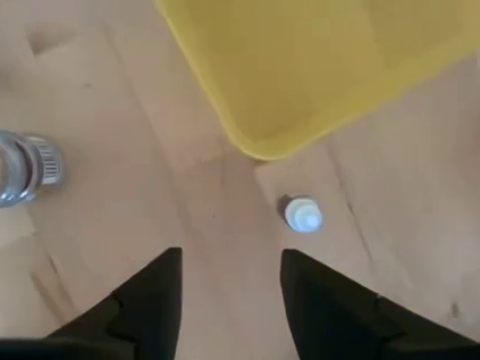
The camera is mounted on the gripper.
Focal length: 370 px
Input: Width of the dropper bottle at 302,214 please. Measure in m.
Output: Roughly 0.018 m.
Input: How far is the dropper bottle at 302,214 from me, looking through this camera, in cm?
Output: Somewhere near 18.2 cm.
